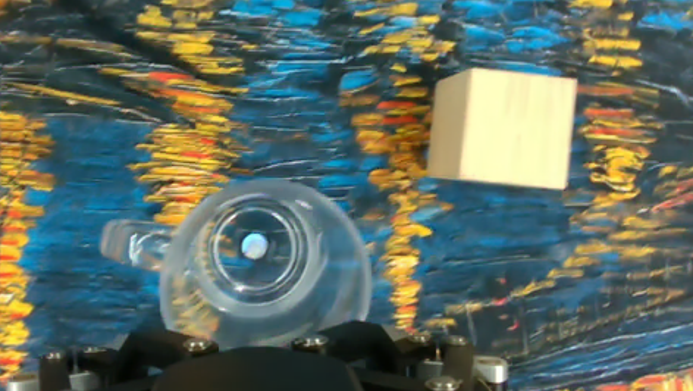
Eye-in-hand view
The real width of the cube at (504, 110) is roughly 0.080m.
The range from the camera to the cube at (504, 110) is 0.365m.
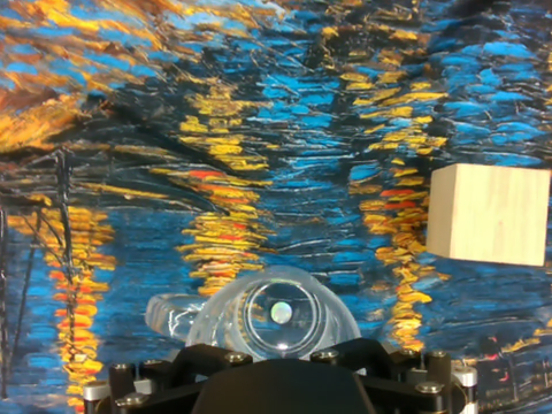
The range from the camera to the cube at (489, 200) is 0.332m.
